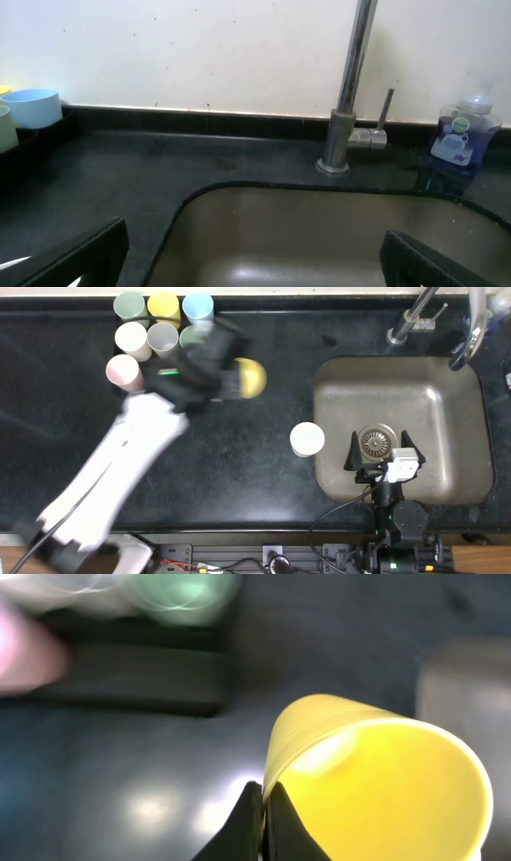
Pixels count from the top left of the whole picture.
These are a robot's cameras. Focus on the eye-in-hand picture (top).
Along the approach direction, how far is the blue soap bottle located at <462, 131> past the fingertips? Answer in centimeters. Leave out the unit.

28.9

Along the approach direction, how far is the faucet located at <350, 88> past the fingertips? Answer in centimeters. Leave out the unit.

28.1

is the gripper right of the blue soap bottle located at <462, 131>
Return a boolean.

False

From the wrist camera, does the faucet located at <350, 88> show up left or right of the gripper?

right

